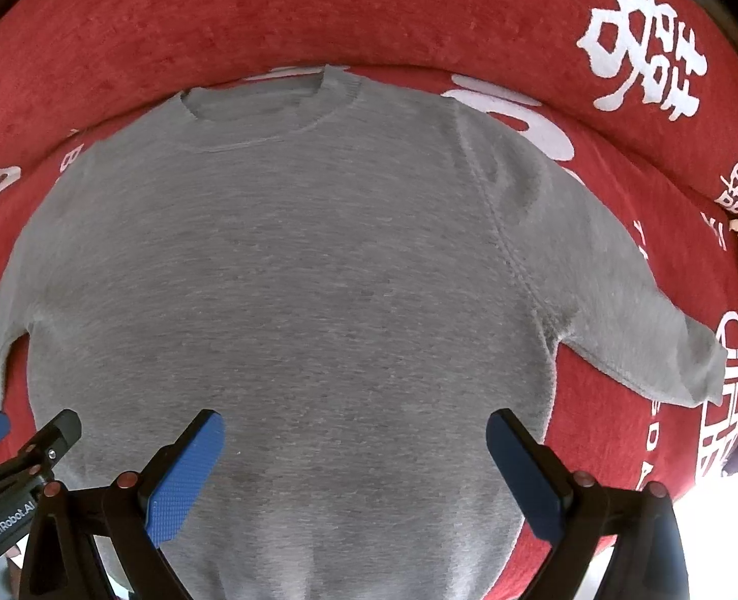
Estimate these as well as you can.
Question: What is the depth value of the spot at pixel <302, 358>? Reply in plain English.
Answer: The spot at pixel <302, 358> sits about 17 centimetres away.

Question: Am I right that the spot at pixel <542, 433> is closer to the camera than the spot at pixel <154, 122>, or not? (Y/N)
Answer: Y

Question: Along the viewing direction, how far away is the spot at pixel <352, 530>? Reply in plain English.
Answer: Roughly 15 centimetres from the viewpoint.

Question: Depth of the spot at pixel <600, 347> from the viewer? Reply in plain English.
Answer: The depth is 19 centimetres.

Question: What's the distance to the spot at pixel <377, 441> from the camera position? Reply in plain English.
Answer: Looks like 16 centimetres.

